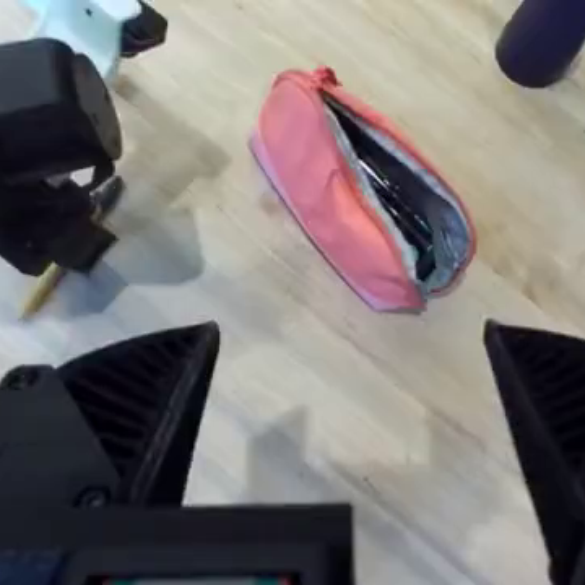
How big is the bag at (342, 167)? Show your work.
Physical size ≈ 22.5 cm
Edge pixels: (273, 85), (445, 291)
Size in the image = sqrt((445 - 273)^2 + (291 - 85)^2) = 268 px
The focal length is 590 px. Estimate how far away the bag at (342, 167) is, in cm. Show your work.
Distance = focal length * physical size / size in the image = 590 * 22.5 / 268 = 49.5 cm
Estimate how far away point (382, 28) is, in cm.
59.3
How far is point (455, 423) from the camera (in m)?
0.512
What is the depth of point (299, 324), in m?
0.519
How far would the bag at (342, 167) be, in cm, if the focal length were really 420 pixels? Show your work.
Distance = focal length * physical size / size in the image = 420 * 22.5 / 268 = 35.3 cm
